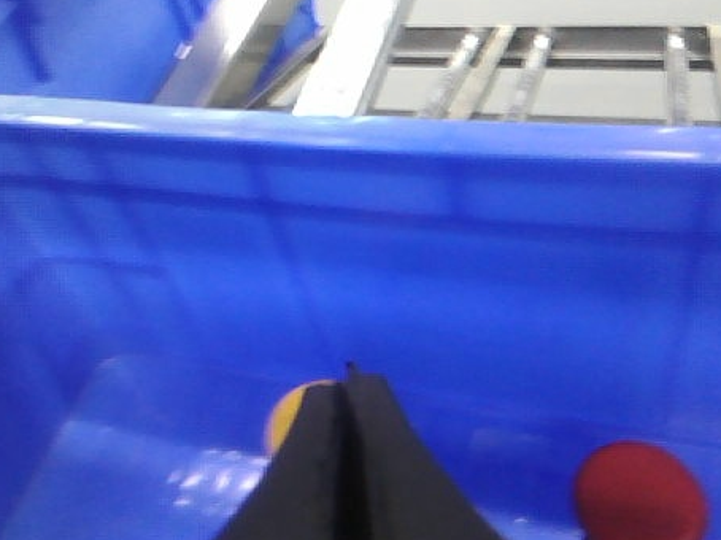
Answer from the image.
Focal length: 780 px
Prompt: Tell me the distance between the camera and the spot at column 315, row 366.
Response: 358 millimeters.

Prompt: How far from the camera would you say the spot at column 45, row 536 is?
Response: 351 millimeters.

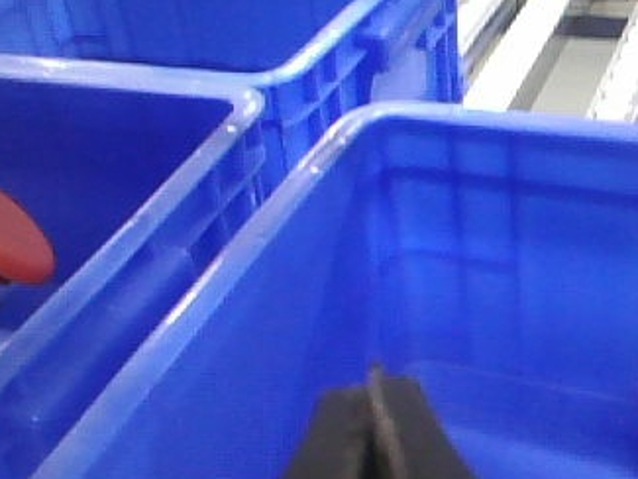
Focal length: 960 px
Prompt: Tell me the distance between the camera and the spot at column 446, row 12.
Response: 718 millimeters.

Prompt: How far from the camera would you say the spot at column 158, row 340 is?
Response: 340 millimeters.

